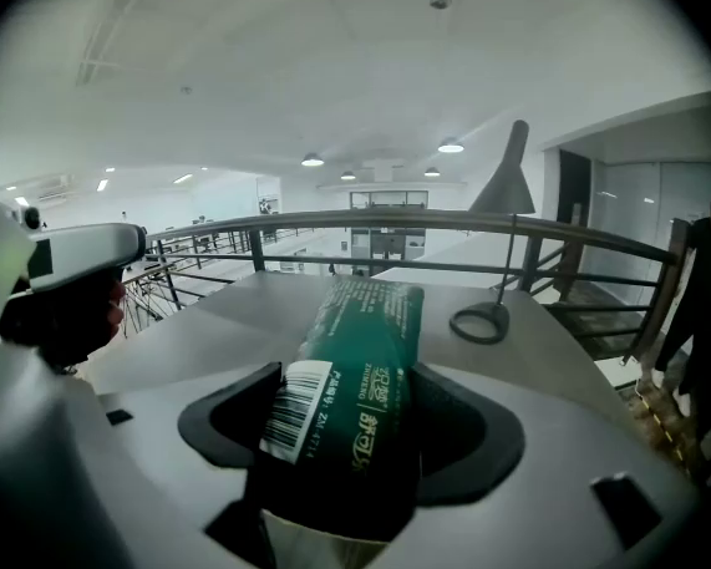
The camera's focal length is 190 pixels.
Query: Compute the depth of pixel (433, 328) in camera coordinates.
Result: 46.4 cm
Query: Compute the depth of pixel (216, 315) in camera coordinates.
Result: 51.5 cm
Query: Compute the depth of pixel (265, 359) in camera coordinates.
Result: 36.8 cm
